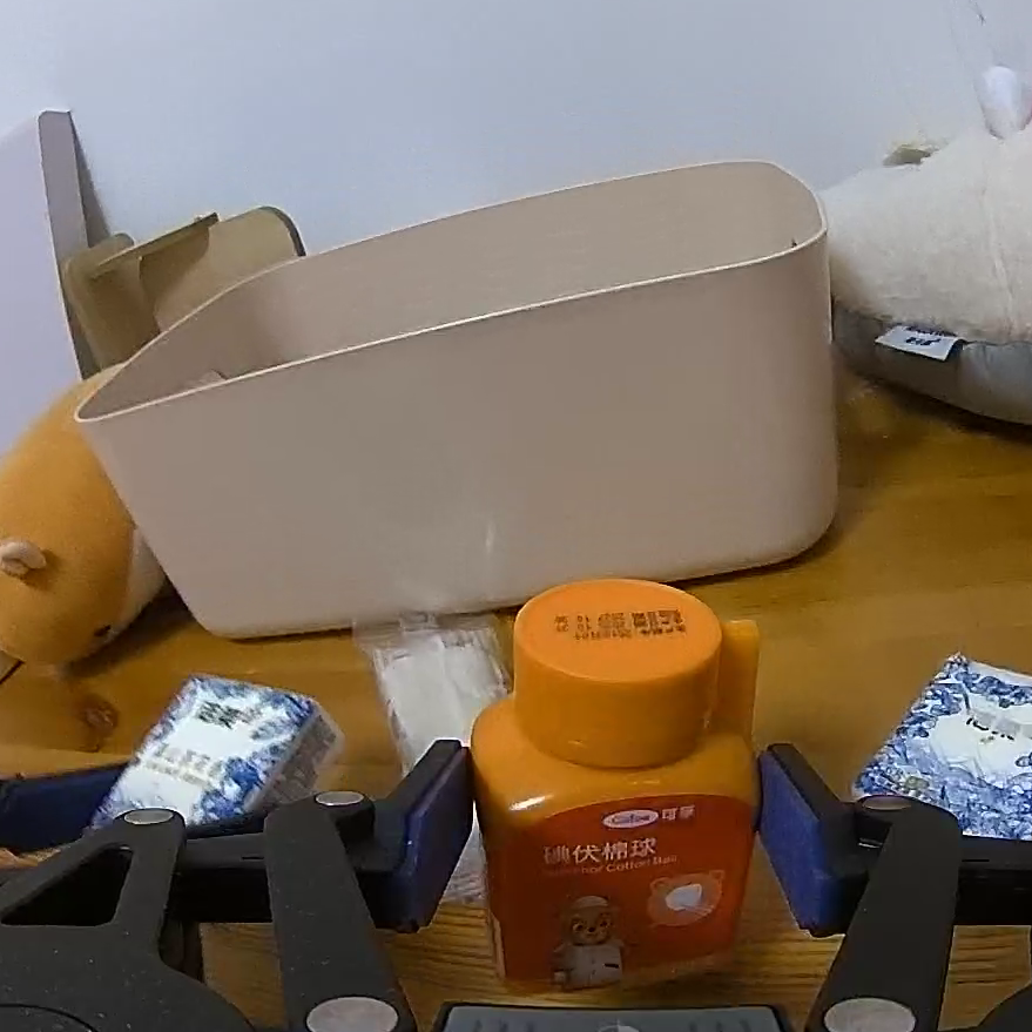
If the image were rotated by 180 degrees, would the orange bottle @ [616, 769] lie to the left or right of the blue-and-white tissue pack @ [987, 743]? right
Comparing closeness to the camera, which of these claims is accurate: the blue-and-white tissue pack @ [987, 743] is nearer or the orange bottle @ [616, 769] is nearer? the orange bottle is nearer
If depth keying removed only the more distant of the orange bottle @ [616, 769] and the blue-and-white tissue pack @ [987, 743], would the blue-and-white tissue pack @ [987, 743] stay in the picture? no
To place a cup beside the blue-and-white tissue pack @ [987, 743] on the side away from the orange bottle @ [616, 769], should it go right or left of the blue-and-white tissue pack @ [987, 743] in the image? right
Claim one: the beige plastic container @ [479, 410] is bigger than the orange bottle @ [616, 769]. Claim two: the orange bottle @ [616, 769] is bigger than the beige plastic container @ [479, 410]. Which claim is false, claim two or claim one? claim two
